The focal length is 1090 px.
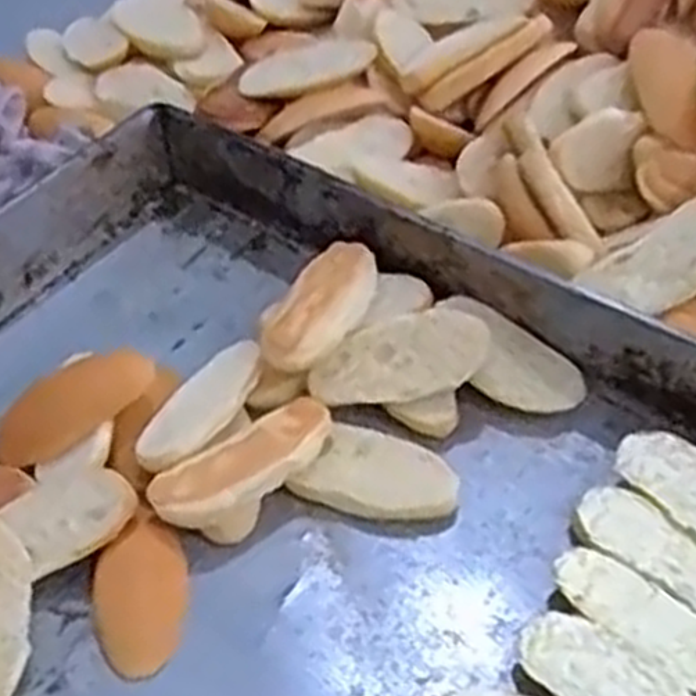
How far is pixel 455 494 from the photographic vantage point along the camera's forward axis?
529 mm

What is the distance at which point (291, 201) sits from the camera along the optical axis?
24.71 inches

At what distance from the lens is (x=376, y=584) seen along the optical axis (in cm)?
50.6

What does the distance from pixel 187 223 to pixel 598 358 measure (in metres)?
0.268

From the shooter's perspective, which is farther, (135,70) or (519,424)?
(135,70)

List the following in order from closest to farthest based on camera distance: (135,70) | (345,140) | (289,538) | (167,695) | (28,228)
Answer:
(167,695) → (289,538) → (28,228) → (345,140) → (135,70)

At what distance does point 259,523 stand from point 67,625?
0.331 ft

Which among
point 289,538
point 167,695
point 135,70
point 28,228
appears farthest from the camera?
point 135,70

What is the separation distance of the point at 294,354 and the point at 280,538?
9.0 centimetres

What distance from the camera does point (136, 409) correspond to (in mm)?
546

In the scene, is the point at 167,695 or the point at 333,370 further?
the point at 333,370

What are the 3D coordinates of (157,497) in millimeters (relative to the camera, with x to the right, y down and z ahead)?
(-89, 70, 508)

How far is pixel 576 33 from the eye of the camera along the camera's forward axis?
69.6 centimetres

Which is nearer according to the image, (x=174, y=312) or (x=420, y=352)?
(x=420, y=352)

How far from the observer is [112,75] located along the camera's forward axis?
0.760 m

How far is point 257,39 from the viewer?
2.569 feet

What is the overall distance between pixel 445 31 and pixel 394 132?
99 mm

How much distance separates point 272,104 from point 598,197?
0.210 meters

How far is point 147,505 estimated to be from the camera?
1.699 ft

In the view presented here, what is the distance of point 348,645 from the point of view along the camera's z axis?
19.10 inches

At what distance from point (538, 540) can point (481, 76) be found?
313 millimetres

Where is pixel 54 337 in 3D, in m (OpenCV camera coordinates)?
(-0.165, -0.006, 0.609)

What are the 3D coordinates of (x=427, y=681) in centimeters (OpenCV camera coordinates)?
(3.4, 14.3, 47.0)
